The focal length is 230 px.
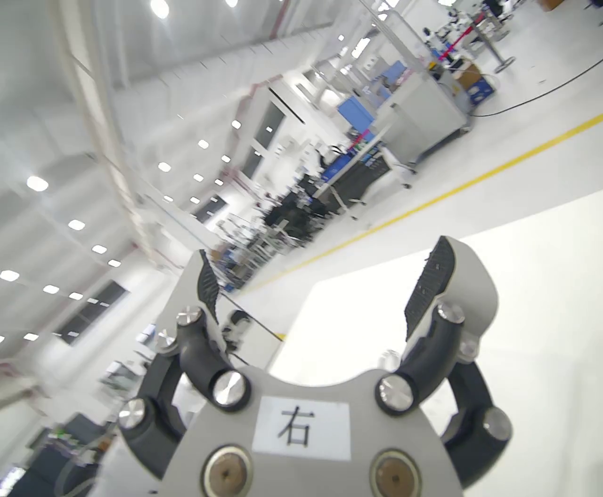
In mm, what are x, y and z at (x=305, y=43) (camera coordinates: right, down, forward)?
(-12, -4234, 4714)

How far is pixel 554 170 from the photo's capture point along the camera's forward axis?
4.055 ft

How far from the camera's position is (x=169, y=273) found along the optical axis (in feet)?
19.32

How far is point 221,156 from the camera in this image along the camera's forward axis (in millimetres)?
5861

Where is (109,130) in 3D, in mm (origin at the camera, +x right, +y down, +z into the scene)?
(-2518, -1372, 2666)

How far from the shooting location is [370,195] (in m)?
3.83

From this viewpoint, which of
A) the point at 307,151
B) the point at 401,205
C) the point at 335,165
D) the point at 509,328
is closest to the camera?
the point at 509,328

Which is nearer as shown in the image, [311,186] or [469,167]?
[469,167]

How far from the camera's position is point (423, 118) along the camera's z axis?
2.71 meters

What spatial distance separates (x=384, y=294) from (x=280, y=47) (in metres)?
5.64

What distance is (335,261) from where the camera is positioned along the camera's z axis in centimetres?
303.0

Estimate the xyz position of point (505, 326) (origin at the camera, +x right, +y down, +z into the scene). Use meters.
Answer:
(0.267, 0.119, 0.290)

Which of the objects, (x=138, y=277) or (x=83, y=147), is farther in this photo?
(x=138, y=277)

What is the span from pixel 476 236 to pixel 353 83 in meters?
3.30

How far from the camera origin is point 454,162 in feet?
7.57

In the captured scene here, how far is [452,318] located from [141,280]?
6957mm

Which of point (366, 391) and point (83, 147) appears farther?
point (83, 147)

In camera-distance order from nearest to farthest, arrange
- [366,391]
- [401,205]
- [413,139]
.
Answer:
[366,391]
[401,205]
[413,139]

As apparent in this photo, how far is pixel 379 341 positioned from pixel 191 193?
6.30 metres

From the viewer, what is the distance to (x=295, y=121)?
549.5 cm

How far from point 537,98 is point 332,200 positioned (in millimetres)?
2847

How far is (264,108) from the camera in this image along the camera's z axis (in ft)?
17.97

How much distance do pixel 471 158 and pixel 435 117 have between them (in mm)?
887
